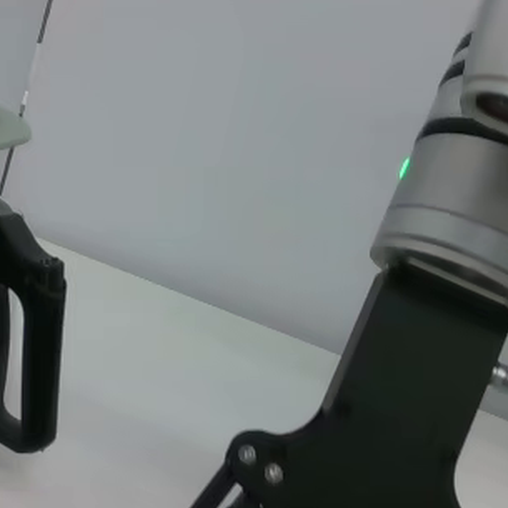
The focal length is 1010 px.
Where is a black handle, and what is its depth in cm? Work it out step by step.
Location: (10, 262)
Endpoints: (19, 215), (19, 452)
Size in pixels = 452 − 215 = 237 px
True size ≈ 11.1 cm
Distance from the camera = focal length × true size ÷ size in pixels = 1010 × 11.1 ÷ 237 = 47.3 cm
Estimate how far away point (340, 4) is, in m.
0.813
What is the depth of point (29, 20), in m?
0.856
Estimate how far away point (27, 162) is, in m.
0.905
